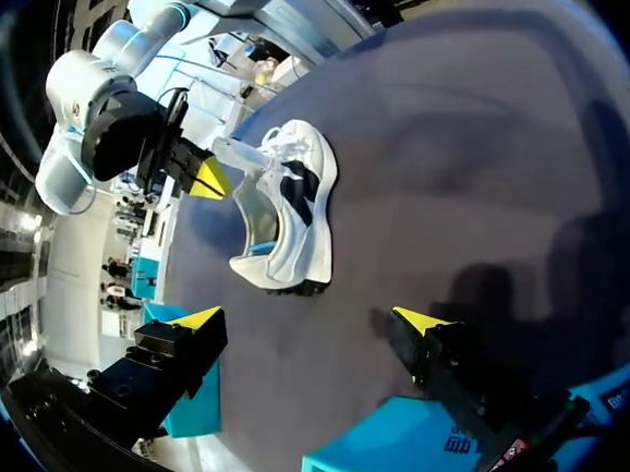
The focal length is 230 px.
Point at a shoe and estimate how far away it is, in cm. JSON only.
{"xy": [280, 197], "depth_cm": 27.1}
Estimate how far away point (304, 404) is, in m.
0.260
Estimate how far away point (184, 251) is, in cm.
78.5
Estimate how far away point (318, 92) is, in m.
0.442
